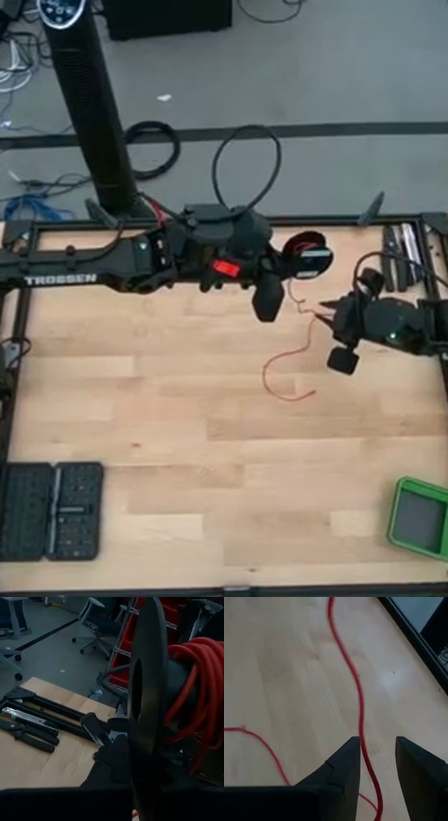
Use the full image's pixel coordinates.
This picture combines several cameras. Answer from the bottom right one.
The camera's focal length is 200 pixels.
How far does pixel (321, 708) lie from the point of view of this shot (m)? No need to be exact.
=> About 0.26 meters from the camera.
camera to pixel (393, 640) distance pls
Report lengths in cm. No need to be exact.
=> Approximately 40 centimeters.
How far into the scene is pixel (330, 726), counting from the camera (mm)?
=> Estimated at 253 millimeters.
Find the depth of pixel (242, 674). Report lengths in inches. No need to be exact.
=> Estimated at 10 inches.
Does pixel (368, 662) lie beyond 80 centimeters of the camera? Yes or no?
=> No
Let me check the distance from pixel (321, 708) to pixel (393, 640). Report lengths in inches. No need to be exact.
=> They're about 9 inches apart.
